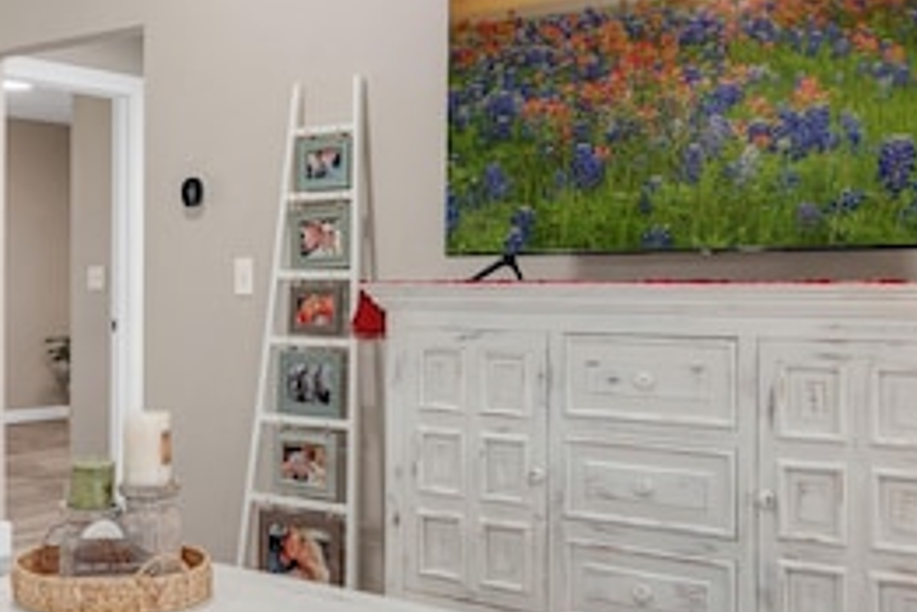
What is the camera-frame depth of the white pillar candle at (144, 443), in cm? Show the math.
Edges: (146, 409), (147, 487)
Physical size parallel to the image plane ~ 13.7 cm
Size in pixels = sqrt((147 - 146)**2 + (487 - 409)**2) = 78 px
Focal length ~ 1240 px
Distance = focal length * physical size / size in pixels = 1240 * 13.7 / 78 = 217.8 cm
